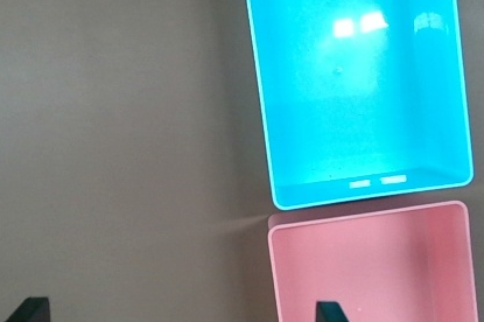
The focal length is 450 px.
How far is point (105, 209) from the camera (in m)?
0.641
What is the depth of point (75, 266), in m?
0.646
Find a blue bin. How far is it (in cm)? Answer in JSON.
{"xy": [351, 4], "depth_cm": 62.3}
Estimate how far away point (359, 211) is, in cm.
56.3
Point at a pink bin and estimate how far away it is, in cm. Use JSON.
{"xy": [395, 267], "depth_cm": 63.7}
